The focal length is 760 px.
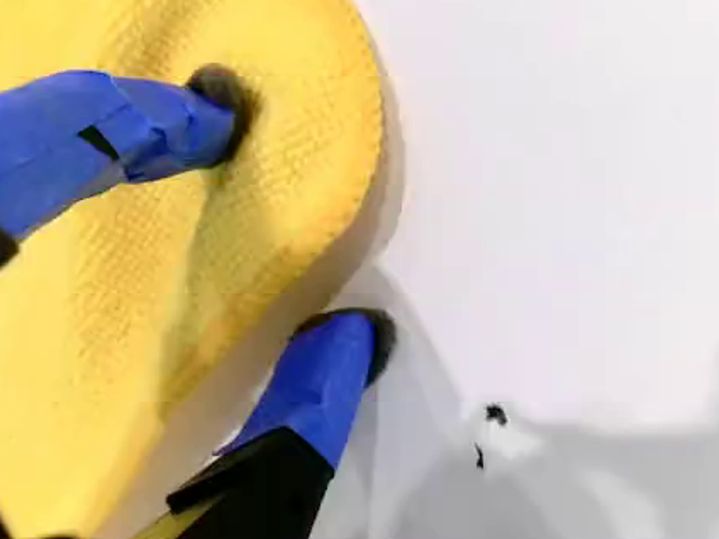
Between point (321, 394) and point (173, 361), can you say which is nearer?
point (321, 394)

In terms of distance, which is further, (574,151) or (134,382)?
(134,382)

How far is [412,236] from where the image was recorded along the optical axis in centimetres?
14.3

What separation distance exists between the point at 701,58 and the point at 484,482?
84 mm

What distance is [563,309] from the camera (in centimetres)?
13.1

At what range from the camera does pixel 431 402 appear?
0.481 ft

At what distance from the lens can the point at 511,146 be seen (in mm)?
131

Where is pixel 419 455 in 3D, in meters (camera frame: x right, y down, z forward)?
(0.012, 0.036, 0.150)

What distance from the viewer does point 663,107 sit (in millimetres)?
117

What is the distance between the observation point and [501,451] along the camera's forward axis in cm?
14.1

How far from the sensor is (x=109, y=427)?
0.181m

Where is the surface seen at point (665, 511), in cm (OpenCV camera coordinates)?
(5.1, 4.1, 12.7)

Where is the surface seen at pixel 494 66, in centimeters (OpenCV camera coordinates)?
(2.3, -3.5, 13.0)

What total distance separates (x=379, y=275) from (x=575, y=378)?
42 mm

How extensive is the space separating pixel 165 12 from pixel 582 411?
112mm

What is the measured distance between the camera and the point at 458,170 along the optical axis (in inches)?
5.38

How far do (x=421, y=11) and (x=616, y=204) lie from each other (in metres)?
0.049

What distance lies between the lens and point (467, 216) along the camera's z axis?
0.450 ft

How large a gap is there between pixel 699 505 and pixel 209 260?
0.335ft

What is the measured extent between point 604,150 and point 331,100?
1.99 inches
